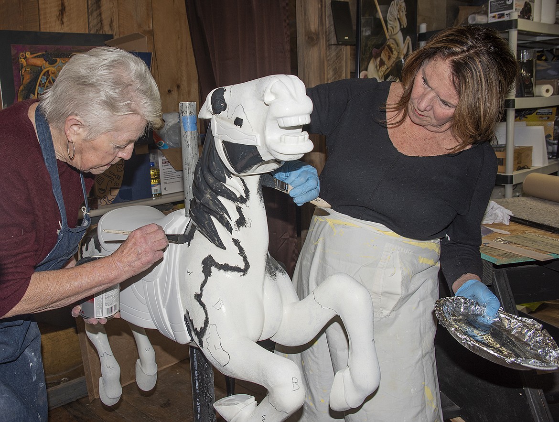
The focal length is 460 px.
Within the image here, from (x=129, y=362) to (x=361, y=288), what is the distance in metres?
1.82

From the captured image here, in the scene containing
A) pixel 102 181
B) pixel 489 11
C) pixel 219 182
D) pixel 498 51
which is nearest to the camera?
pixel 219 182

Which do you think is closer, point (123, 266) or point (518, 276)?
point (123, 266)

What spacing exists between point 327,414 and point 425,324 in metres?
0.45

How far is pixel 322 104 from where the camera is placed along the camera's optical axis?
144 centimetres

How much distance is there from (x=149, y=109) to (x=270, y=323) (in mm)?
612

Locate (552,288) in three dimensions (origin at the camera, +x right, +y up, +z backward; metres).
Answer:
(1.20, -0.34, -2.01)

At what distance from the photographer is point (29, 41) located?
6.64ft

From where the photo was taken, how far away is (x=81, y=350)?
229cm

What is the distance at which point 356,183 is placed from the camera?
1396mm

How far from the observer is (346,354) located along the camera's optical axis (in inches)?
54.4

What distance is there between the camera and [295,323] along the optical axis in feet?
3.83

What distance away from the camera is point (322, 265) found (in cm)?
149

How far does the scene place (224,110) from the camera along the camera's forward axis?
3.22ft

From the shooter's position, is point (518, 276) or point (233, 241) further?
point (518, 276)

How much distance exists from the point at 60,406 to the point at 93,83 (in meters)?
1.98

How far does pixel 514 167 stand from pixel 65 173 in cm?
283

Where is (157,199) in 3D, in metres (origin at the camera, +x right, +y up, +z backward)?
(-0.64, 0.06, -2.38)

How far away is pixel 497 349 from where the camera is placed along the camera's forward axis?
122 cm

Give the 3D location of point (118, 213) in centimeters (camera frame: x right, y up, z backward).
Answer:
(-51, -1, -144)

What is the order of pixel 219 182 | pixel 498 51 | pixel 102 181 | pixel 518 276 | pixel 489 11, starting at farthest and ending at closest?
pixel 489 11 → pixel 102 181 → pixel 518 276 → pixel 498 51 → pixel 219 182

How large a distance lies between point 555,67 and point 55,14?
3.19 m

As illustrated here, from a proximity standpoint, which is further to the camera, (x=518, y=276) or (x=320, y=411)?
(x=518, y=276)
